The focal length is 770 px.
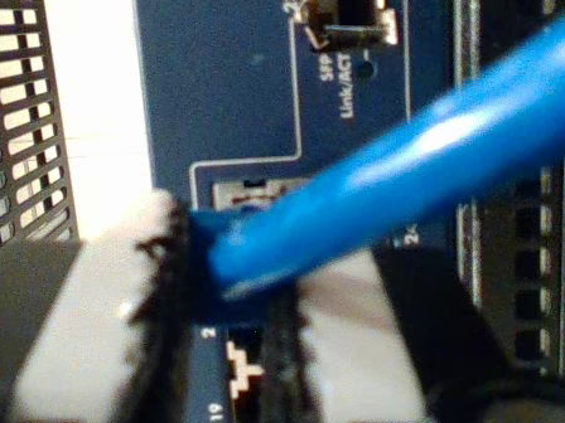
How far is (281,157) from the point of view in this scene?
116mm

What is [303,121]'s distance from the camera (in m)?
0.11

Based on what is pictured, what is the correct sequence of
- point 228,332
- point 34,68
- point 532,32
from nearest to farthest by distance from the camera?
point 532,32
point 228,332
point 34,68

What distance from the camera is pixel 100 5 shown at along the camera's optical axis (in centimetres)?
69.3

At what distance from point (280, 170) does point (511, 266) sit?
0.117ft

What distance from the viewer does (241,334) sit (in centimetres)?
12.4

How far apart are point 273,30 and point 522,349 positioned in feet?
0.19

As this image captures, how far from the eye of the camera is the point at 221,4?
11.1 centimetres

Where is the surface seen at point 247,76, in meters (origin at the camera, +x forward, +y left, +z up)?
(0.113, 0.005, 0.020)

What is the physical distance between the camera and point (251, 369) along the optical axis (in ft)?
0.41

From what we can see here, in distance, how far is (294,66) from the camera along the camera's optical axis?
112 mm

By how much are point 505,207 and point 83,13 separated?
0.65 m

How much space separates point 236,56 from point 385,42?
0.02 m

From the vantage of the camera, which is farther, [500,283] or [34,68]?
[34,68]

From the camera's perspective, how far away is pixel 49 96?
0.53m

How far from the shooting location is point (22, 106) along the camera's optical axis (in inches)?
18.79

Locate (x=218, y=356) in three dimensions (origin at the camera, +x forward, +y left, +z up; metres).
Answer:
(0.125, 0.010, -0.024)

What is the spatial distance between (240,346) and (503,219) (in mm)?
46

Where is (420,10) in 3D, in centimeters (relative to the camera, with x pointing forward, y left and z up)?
(11.0, -1.9, 2.8)

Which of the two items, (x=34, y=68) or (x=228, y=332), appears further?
(x=34, y=68)

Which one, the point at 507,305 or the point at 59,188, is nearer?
the point at 507,305

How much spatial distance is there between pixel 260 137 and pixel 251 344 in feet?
0.11

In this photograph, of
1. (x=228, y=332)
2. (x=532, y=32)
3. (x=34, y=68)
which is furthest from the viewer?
(x=34, y=68)
